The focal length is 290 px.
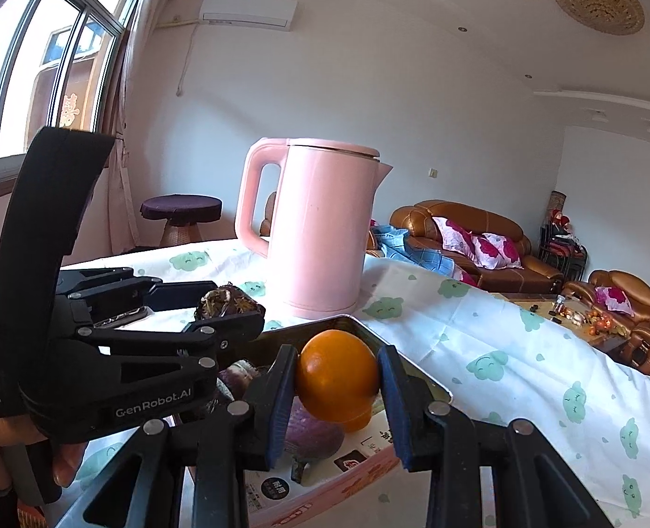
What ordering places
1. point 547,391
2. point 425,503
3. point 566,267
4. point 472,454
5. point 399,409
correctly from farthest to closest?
point 566,267
point 547,391
point 425,503
point 399,409
point 472,454

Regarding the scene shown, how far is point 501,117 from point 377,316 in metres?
3.653

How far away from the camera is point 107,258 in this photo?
1.214ft

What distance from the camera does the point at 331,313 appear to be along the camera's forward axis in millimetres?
379

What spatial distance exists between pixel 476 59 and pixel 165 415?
12.476 feet

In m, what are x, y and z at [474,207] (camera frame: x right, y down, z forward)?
(1.749, -0.683, 3.022)

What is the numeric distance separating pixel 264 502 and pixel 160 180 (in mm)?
2524

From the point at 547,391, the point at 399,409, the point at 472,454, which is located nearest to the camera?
the point at 472,454

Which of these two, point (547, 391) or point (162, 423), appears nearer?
point (162, 423)

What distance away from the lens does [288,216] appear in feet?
1.181

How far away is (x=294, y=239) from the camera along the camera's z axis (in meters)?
0.360

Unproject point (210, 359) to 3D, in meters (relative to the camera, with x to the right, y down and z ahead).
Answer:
(-0.048, 0.039, 0.109)

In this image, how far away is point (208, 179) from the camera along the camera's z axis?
2.212 meters

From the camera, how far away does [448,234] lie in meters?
2.319

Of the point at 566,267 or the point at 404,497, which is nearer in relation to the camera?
the point at 404,497

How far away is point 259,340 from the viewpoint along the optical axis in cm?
24.5

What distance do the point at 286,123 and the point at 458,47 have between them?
2.184 metres

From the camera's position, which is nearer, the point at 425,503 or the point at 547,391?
the point at 425,503

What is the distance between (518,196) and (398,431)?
13.629ft

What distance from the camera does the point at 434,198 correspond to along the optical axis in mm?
2845

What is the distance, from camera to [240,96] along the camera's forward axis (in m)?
2.033

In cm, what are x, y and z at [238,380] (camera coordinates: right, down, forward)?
(-6.7, 8.8, 20.1)

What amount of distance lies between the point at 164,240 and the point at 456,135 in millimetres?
2967
